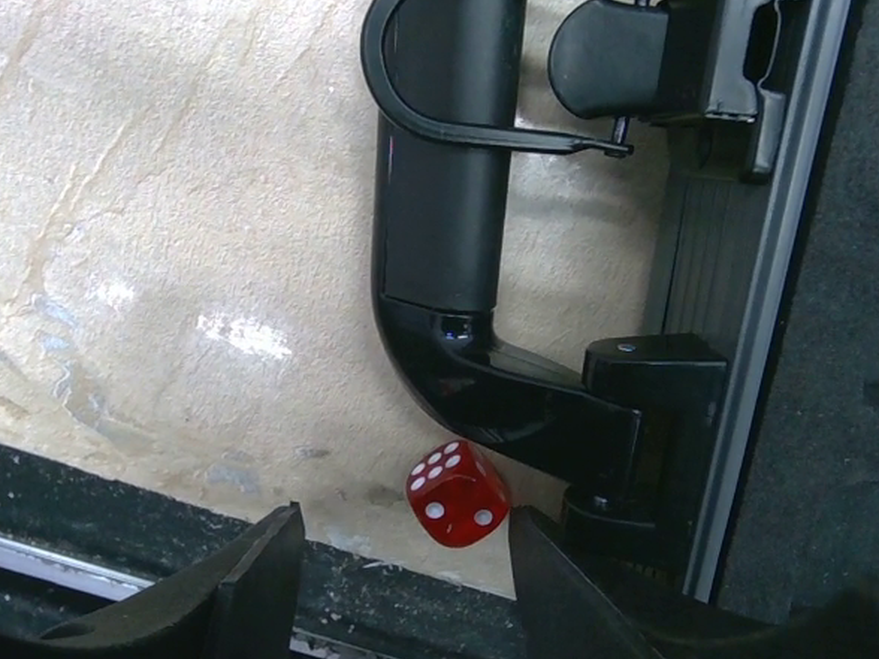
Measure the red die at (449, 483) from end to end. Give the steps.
Real size ≈ 2.3 cm
Opposite edges: (429, 453), (484, 535)
Size in the image = √((484 − 429)² + (535 − 453)²) = 99 px
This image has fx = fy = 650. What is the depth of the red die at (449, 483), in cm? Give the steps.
Depth = focal length × real size / size in the image = 650 × 2.3 / 99 = 15.1 cm
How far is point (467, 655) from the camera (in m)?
0.18
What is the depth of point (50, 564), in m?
0.17
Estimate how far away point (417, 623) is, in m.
0.17
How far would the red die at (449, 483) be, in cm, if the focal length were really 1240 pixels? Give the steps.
Depth = focal length × real size / size in the image = 1240 × 2.3 / 99 = 28.8 cm
